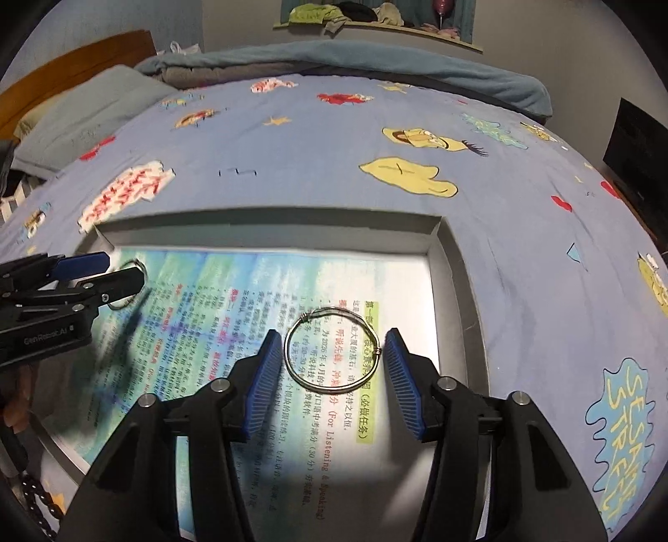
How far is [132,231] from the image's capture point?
171 mm

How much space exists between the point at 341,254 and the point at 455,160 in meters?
0.228

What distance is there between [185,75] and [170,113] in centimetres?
48.5

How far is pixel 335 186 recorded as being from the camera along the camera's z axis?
228mm

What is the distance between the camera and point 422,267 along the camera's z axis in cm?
15.6

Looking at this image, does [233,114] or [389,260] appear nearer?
[389,260]

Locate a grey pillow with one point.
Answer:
(84, 121)

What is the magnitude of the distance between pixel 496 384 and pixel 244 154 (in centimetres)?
34.0

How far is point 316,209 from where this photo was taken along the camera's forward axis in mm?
149

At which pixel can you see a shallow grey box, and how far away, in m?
(267, 227), 0.160 m

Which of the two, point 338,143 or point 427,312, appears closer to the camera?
point 427,312

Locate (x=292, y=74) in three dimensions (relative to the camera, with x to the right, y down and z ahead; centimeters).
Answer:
(-14.3, -73.7, 73.1)

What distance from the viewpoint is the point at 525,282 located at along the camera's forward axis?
0.150 meters

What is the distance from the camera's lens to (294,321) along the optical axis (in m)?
0.139

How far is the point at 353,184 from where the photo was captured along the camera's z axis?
22.9cm

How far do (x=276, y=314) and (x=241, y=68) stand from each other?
1035 millimetres

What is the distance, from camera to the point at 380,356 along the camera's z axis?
123 mm

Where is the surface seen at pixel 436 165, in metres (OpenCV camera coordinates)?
(0.122, -0.125, 0.263)
